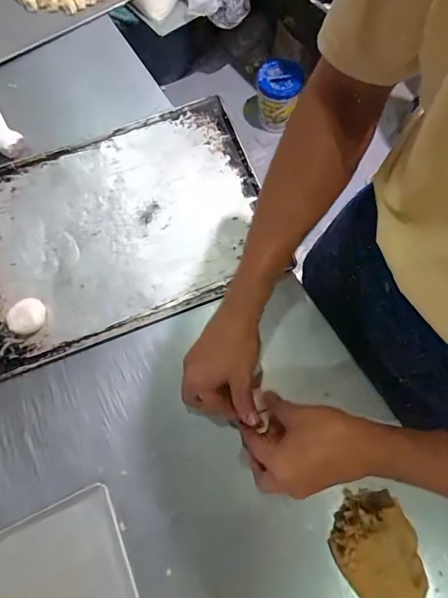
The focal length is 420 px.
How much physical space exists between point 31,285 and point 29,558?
0.340m

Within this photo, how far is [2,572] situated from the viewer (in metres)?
0.558

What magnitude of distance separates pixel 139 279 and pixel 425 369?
409 millimetres

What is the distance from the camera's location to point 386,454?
0.416 metres

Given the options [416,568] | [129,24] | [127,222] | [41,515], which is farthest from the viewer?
[129,24]

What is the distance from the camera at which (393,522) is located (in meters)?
0.517

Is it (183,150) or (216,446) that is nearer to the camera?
(216,446)

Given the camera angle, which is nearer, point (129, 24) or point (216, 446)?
point (216, 446)

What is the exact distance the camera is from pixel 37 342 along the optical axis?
0.614 meters

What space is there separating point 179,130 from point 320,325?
1.321ft

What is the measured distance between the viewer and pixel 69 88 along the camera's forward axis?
0.745 m

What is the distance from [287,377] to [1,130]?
1.909ft

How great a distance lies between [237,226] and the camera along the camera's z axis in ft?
2.109

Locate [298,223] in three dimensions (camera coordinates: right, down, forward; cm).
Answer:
(7.9, -8.2, 43.5)

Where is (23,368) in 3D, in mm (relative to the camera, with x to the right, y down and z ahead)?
(-279, 92, 604)

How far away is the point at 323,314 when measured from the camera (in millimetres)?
616

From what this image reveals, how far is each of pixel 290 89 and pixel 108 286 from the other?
4.189 feet

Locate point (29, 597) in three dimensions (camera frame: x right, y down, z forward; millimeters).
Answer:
(-227, 341, 552)

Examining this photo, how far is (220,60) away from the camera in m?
1.759

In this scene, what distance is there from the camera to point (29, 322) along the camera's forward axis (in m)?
0.593

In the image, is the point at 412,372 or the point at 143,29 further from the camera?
the point at 143,29

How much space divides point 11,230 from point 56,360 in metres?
0.228

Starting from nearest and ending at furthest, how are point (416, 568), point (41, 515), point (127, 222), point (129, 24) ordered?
point (416, 568) → point (41, 515) → point (127, 222) → point (129, 24)
